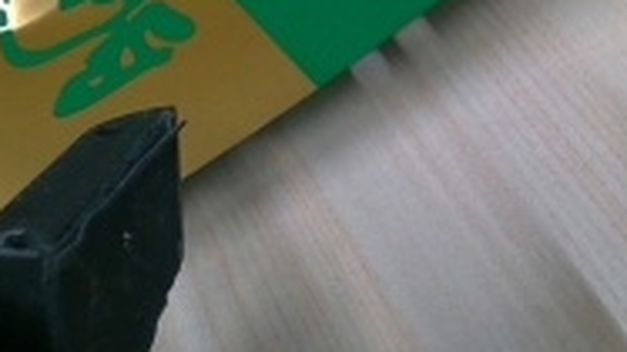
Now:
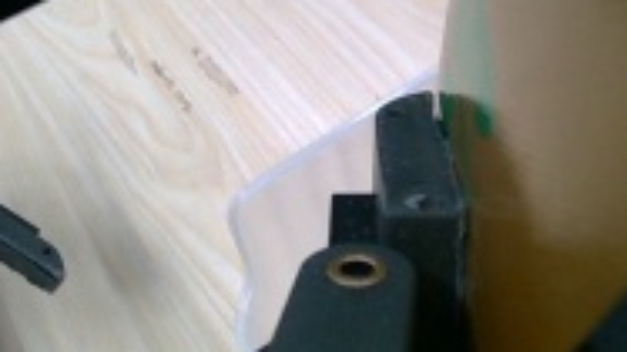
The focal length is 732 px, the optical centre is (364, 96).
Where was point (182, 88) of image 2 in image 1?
out of view
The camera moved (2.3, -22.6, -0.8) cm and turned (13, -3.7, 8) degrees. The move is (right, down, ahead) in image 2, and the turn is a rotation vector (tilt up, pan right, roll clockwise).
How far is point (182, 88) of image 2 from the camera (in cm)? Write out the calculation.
Same point in image 1: out of view, so can't triangulate
Depth by eye ~ 40.4 cm
